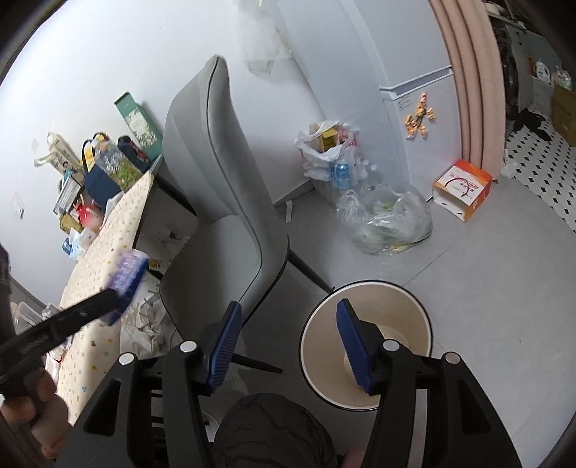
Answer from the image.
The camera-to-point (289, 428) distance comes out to 25.1 cm.
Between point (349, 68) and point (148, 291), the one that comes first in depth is point (349, 68).
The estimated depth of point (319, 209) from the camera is 118.8 cm.
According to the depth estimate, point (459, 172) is 75.5 cm from the camera.
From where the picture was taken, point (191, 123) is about 52.9 cm away.
